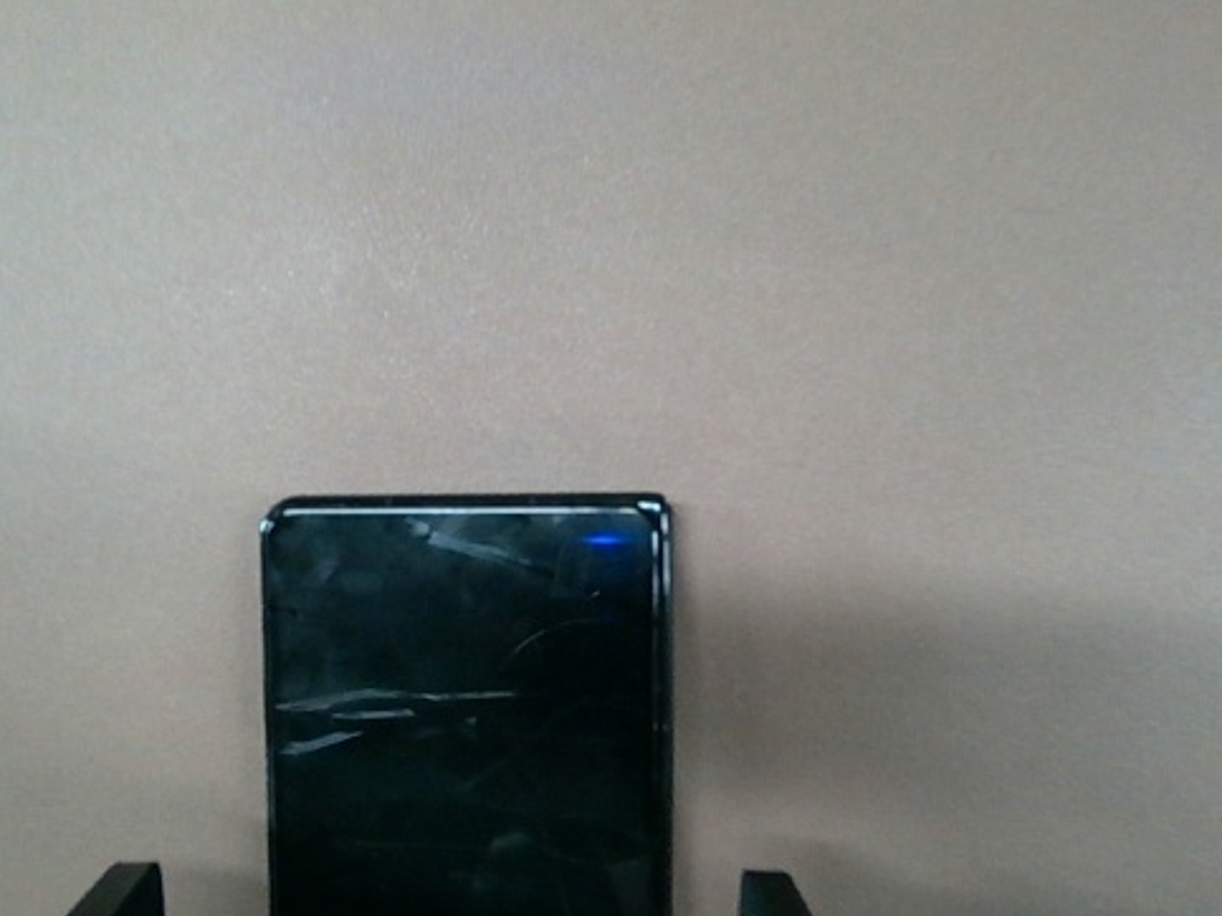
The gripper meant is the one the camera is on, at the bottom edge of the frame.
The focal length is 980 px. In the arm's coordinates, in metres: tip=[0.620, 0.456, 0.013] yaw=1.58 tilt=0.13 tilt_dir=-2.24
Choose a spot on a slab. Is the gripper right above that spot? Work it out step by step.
Slab: pixel (469, 813)
Spot straight below the gripper: (468, 874)
Gap right in the picture ≈ 0.000 m
Gap up in the picture ≈ 0.011 m
Picture right, in the arm's axes = (cos(yaw), sin(yaw)) = (cos(1.58), sin(1.58)) = (-0.009, 1.000)
Picture up, in the arm's axes = (-sin(yaw), cos(yaw)) = (-1.000, -0.009)
Move = gap right × picture right + gap up × picture up = 0.000 × (-0.009, 1.000) + 0.011 × (-1.000, -0.009) = (-0.011, 0.000) m
Goal = tip + move = (0.620, 0.456) + (-0.011, 0.000) = (0.609, 0.456) m
Distance to move = √((-0.011)² + 0.000²) = 0.011 m
Lined up (within 0.02 m)? 0.011 < 0.02, so yes
